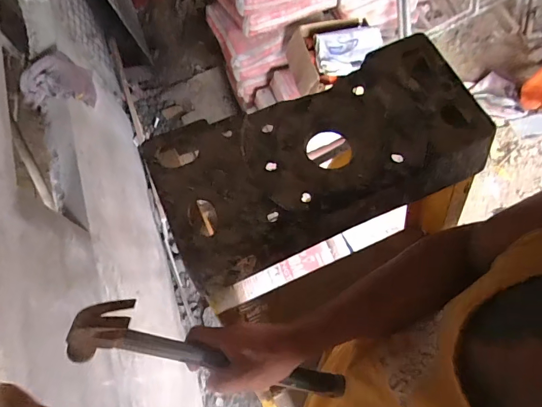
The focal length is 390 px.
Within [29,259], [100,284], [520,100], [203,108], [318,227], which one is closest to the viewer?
[318,227]

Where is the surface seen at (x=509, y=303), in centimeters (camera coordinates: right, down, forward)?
(16.3, 6.9, 26.4)

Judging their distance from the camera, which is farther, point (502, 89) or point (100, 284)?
point (502, 89)

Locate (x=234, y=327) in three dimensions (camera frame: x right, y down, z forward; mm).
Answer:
(-41, 139, 434)

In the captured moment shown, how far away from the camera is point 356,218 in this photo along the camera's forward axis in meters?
0.40

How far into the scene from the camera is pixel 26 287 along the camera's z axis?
87.9 cm

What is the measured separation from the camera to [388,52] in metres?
0.41

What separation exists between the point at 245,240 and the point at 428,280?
21.2cm

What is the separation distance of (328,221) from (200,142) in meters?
0.15

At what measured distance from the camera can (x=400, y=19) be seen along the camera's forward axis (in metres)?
2.59

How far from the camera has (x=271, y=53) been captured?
2.09 m

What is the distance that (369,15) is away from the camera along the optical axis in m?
2.46

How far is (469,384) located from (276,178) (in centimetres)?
22.7

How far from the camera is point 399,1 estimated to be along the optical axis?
95.28 inches

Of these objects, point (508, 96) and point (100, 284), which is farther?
point (508, 96)

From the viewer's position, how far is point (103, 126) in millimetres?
2080

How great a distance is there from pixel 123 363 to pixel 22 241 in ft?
1.85

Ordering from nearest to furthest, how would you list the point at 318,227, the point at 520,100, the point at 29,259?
1. the point at 318,227
2. the point at 29,259
3. the point at 520,100

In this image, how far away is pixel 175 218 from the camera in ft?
1.17

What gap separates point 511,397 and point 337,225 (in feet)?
0.66

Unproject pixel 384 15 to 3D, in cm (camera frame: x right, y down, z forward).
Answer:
(73.9, -122.1, 250.8)

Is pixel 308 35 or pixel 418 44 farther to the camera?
pixel 308 35

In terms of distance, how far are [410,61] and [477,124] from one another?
3.76 inches
